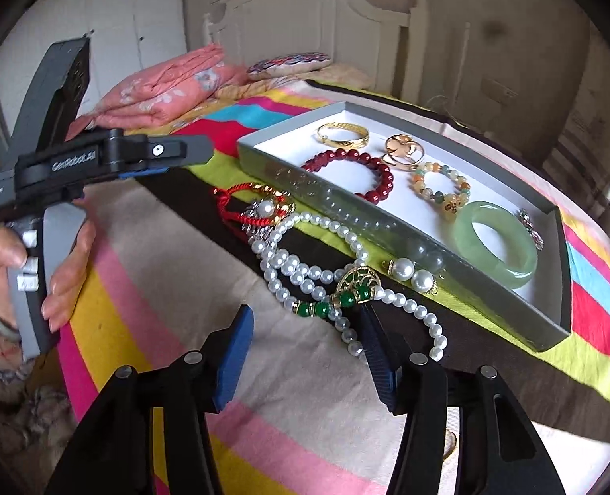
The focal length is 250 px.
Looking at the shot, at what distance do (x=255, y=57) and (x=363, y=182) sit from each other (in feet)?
4.952

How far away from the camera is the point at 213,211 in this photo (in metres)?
0.182

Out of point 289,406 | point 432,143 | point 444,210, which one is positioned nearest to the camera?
point 289,406

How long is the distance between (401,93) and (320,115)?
35.49 inches

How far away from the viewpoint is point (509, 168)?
25.4cm

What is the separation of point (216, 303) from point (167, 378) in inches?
2.85

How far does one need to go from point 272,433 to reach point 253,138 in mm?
217

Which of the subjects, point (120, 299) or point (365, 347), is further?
point (120, 299)

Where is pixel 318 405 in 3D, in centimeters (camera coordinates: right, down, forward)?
(0.6, 7.3, 9.7)

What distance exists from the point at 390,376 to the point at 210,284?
112mm

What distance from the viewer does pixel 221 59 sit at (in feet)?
2.963

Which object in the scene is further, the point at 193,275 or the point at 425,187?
the point at 425,187

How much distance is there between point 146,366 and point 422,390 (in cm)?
13.4

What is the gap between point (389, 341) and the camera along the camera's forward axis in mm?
84

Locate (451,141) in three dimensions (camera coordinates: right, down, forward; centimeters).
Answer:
(15.8, -11.6, 21.5)

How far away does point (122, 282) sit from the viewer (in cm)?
13.9

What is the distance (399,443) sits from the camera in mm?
81

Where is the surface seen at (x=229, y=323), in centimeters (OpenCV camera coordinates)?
(-4.1, 4.1, 12.4)

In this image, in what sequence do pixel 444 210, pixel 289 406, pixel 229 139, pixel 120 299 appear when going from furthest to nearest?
pixel 229 139
pixel 444 210
pixel 120 299
pixel 289 406

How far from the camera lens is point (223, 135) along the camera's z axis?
0.271 metres

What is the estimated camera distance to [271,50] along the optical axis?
106.3cm

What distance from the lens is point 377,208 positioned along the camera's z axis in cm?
13.6

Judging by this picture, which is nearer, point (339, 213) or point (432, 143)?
point (339, 213)
